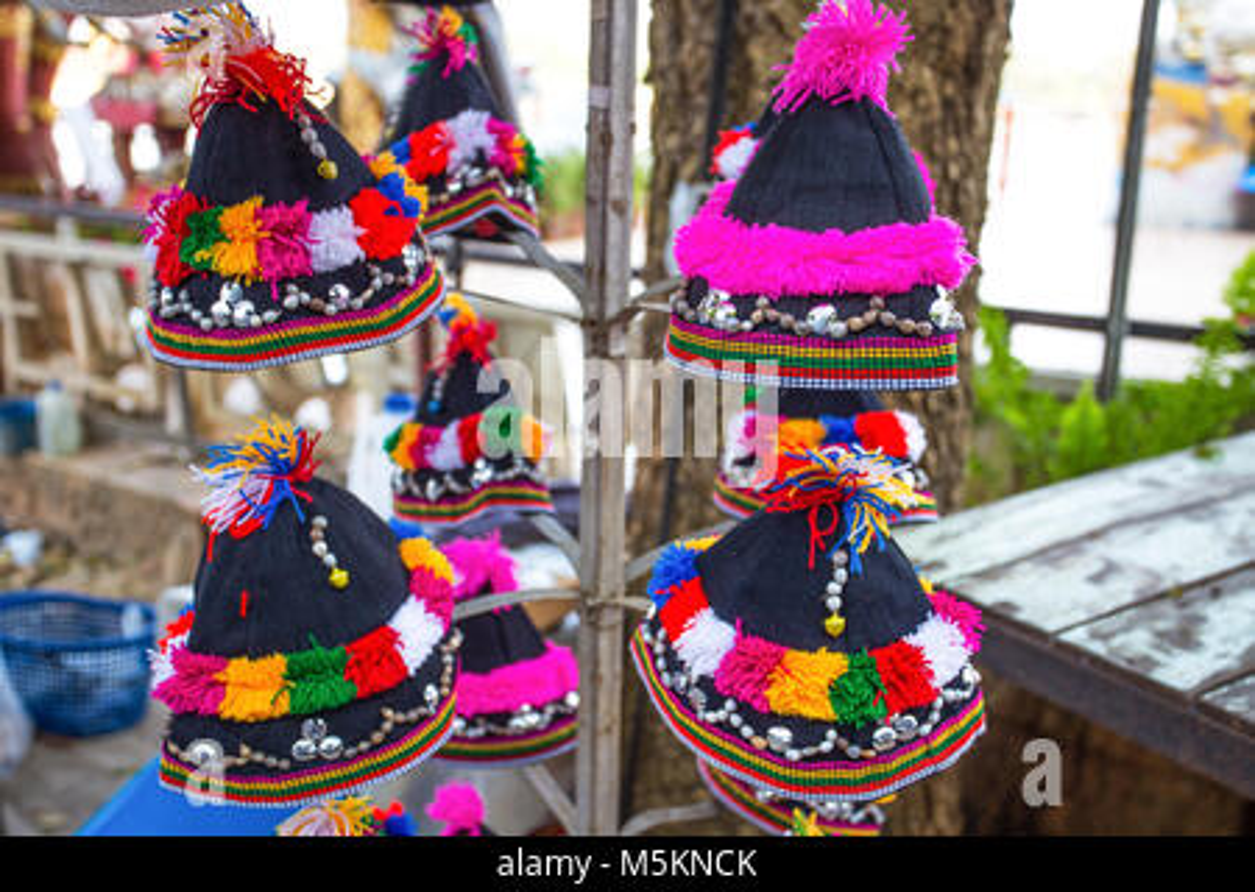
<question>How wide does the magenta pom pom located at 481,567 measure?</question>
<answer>6.8 cm</answer>
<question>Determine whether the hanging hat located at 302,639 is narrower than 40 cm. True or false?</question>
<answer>true</answer>
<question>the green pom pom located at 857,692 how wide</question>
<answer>4.2 cm</answer>
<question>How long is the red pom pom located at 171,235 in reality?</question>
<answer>5.6 cm</answer>
